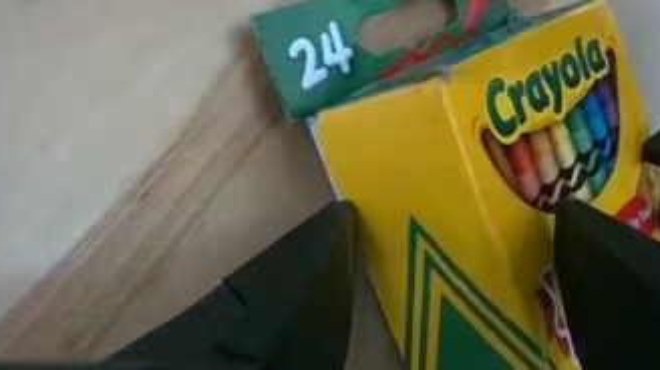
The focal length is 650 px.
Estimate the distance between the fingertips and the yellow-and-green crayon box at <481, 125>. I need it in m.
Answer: 0.02
